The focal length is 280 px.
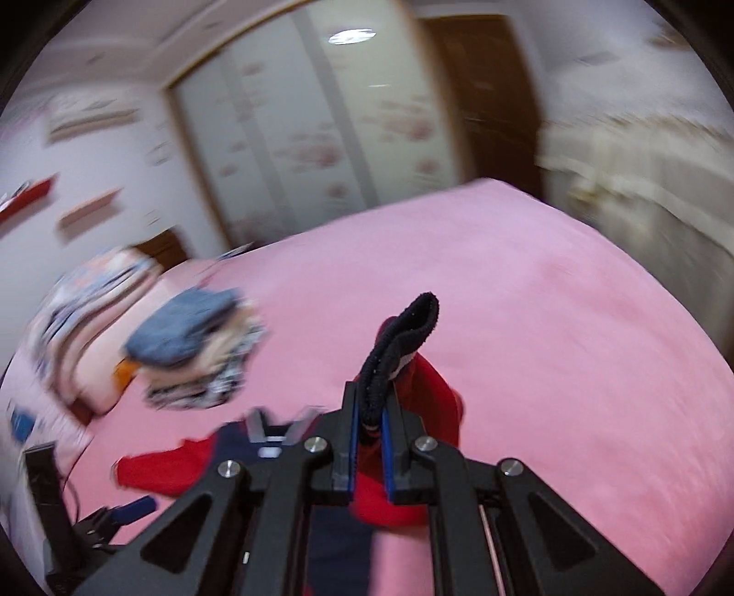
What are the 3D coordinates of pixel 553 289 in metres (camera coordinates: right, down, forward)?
(0.323, -0.045, 0.410)

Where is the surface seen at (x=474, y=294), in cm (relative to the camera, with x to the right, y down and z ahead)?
(19.7, -4.0, 49.4)

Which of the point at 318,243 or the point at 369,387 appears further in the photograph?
the point at 318,243

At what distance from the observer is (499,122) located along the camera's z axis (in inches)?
74.90

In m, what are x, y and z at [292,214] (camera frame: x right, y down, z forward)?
(-0.586, -0.788, 2.044)

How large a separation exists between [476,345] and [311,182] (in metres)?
1.900

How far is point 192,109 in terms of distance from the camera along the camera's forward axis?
5.073 ft

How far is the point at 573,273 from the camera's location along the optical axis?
0.417 meters

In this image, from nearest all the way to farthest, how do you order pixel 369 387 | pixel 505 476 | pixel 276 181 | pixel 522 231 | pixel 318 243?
pixel 505 476
pixel 369 387
pixel 522 231
pixel 318 243
pixel 276 181

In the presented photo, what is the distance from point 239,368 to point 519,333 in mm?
533

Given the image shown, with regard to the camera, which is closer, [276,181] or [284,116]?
[284,116]

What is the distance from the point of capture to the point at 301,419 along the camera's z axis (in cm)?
36.9

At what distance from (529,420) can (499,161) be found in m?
2.629

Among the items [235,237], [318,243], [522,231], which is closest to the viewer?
[522,231]

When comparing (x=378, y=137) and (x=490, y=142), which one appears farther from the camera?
(x=490, y=142)

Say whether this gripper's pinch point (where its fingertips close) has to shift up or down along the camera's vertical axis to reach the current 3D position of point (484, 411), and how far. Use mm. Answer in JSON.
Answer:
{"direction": "down", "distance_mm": 77}

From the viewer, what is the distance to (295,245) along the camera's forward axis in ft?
4.174

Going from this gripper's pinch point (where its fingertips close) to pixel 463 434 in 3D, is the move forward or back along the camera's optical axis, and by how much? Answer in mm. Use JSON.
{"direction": "forward", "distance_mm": 157}

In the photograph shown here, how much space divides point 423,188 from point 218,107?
1799mm

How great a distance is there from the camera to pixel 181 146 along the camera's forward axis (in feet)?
5.554

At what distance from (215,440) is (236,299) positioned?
329 millimetres

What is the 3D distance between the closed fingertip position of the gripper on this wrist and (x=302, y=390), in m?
0.343

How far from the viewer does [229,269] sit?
1400mm

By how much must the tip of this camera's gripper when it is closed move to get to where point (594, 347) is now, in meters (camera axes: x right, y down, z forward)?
(0.304, 0.007, 0.157)

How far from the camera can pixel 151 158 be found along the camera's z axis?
1.393m

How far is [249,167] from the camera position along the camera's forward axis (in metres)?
1.847

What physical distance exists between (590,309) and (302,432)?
464 mm
